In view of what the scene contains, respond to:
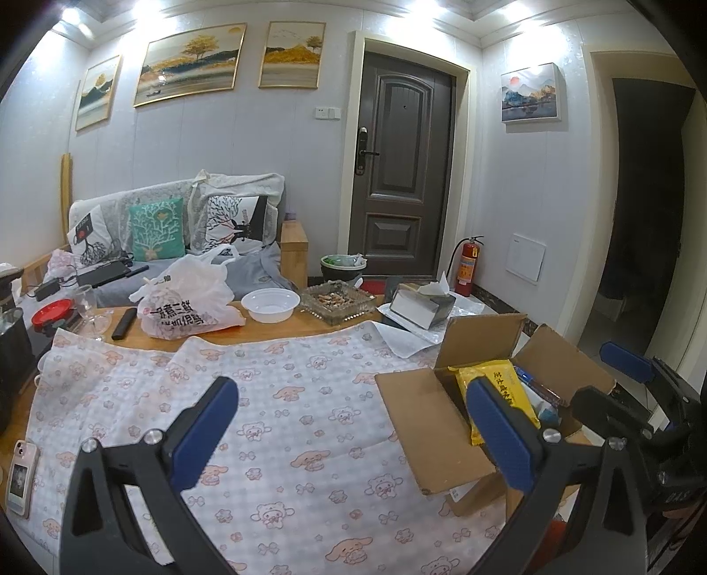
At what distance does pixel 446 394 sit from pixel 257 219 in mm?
1495

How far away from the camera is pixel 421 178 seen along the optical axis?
206.6cm

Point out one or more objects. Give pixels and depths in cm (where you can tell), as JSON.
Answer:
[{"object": "phone", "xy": [20, 478]}, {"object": "patterned tablecloth", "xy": [287, 398], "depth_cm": 38.8}, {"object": "wine glass", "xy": [89, 310]}, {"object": "glass ashtray", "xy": [338, 301]}, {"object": "white bowl", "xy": [267, 303], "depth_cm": 63.1}, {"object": "tissue box", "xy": [420, 305], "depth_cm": 53.6}]

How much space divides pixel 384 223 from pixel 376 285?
0.521 meters

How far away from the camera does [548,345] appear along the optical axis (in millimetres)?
289

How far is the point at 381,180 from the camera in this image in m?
1.995

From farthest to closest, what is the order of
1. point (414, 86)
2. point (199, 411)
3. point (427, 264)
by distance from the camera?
point (427, 264)
point (414, 86)
point (199, 411)

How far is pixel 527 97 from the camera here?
3.782 ft

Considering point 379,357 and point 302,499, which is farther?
point 379,357

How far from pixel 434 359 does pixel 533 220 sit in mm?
1556

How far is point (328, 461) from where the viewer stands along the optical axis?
29.1cm

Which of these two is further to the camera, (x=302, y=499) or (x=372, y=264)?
(x=372, y=264)

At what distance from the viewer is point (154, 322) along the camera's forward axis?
0.444 m

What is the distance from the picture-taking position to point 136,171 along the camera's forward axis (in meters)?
1.263

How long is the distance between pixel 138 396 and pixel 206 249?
1.302m

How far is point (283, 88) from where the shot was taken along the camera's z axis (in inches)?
52.95

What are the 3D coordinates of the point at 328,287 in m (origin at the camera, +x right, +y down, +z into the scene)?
(-0.065, -0.032, 0.731)

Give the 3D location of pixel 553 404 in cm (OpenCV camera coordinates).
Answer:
(22.2, 11.6, 22.0)
